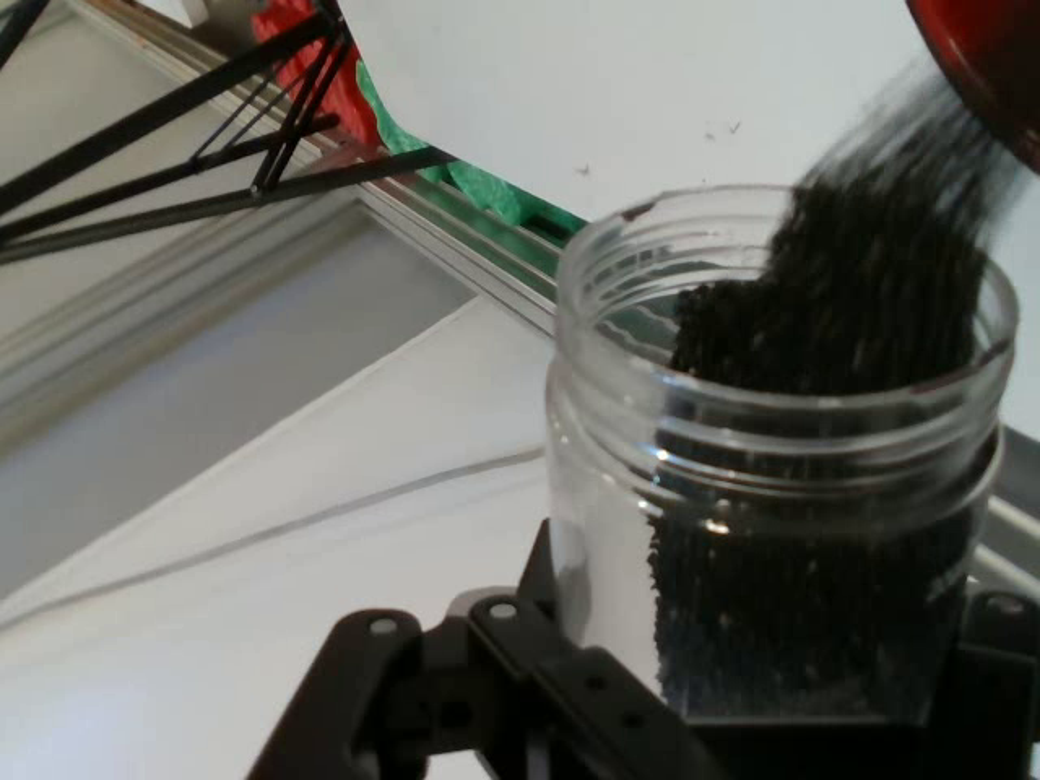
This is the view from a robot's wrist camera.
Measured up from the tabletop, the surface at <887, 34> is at 0.0 cm.
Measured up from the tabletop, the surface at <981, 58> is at 5.5 cm.
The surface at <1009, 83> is 5.4 cm above the tabletop.
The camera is 23.8 cm above the tabletop.
